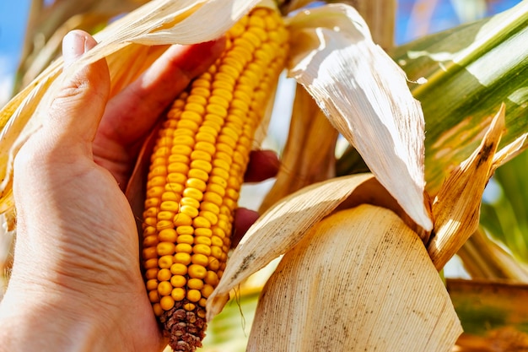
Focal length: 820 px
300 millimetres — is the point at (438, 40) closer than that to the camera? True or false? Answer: false
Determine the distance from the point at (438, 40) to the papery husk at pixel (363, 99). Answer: 112 millimetres
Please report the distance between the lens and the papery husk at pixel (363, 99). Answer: 442 millimetres
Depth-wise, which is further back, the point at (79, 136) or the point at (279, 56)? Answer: the point at (279, 56)
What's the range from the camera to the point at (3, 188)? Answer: 463 millimetres
